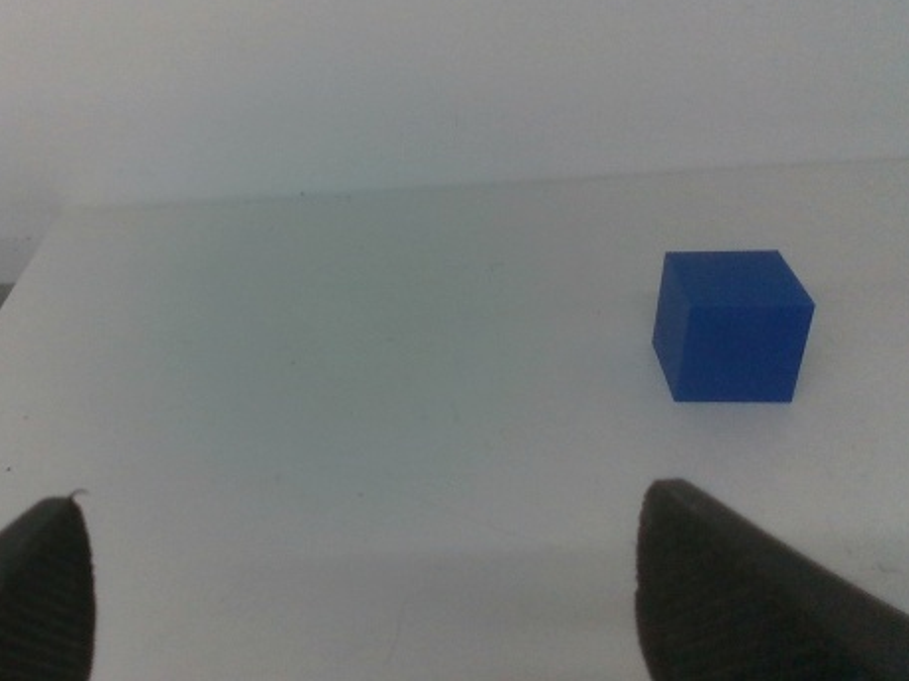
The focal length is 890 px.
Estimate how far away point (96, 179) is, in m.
0.636
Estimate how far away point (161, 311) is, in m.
0.515
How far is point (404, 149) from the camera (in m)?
0.622
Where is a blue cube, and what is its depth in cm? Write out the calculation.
Location: (737, 305)
Edge pixels: (656, 326), (808, 326)
Size in the image = 808 - 656 = 152 px
Actual size ≈ 6.6 cm
Distance = focal length · actual size / size in the image = 890 · 6.6 / 152 = 38.6 cm
